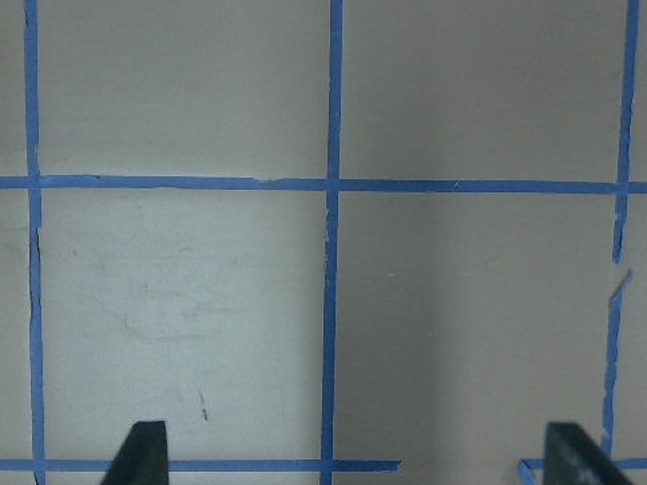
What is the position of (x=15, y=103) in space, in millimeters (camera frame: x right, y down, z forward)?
(-244, -110, 480)

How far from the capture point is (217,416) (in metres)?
0.523

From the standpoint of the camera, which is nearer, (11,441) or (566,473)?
(566,473)

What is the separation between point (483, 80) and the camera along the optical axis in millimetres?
502

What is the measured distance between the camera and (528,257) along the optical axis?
1.717ft

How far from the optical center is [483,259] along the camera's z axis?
0.521 m

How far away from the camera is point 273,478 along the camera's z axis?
0.533 metres

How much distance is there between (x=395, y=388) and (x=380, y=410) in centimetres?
2.3

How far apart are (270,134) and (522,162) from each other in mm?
207

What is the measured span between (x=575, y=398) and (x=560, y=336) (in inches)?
2.24

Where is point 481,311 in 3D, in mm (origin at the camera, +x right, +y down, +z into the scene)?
(132, 58, 527)

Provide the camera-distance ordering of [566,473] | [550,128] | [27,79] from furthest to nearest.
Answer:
[550,128] → [27,79] → [566,473]

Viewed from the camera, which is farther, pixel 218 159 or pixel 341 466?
pixel 341 466

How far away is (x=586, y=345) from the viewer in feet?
1.760

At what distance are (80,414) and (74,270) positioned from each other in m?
0.121

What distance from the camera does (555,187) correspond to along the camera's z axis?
1.696ft

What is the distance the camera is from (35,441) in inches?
20.31

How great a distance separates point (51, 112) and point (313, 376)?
302 millimetres

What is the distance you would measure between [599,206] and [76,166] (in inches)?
16.89

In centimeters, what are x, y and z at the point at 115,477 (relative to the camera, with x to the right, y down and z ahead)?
(-4.0, 4.5, 12.0)

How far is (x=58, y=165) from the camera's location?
488mm

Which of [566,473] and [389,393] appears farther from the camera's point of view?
[389,393]

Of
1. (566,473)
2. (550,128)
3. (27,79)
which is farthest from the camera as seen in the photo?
(550,128)
